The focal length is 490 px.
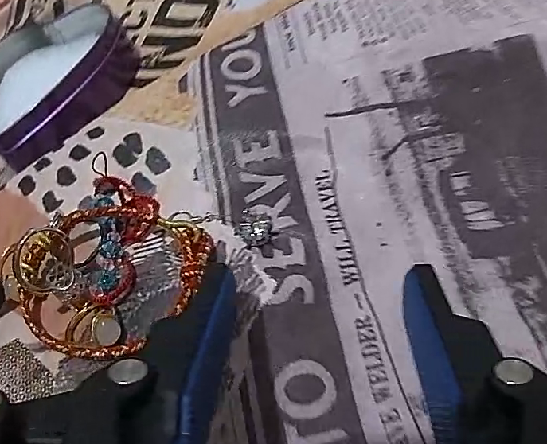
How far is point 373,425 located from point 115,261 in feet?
0.308

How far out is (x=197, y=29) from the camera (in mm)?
261

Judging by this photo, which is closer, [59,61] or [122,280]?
[122,280]

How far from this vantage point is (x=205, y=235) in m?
0.154

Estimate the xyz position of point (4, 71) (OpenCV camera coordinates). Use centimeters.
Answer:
(-17.3, -8.9, 26.8)

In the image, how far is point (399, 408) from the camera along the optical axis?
4.65 inches

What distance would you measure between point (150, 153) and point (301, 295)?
7.7 centimetres

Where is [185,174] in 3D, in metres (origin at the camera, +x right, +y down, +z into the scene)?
(-0.031, -0.016, 0.170)

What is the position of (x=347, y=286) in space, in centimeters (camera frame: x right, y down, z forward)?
(2.1, 1.9, 14.3)

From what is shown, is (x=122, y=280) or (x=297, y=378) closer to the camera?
(x=297, y=378)

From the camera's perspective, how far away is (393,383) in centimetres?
12.3

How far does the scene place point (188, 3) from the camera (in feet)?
0.894

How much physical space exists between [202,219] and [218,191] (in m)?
0.011

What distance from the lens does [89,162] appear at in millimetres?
178

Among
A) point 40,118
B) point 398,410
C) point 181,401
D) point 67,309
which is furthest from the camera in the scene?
point 40,118

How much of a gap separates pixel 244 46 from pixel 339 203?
7.9cm

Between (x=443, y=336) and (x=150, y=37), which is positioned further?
(x=150, y=37)

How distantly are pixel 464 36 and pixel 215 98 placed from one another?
10.7cm

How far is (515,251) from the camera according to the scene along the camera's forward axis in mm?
146

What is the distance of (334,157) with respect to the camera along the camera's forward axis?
167 mm

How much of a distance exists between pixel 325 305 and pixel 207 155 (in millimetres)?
68

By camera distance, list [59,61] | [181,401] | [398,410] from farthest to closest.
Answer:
[59,61]
[398,410]
[181,401]

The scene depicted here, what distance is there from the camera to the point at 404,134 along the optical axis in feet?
0.556
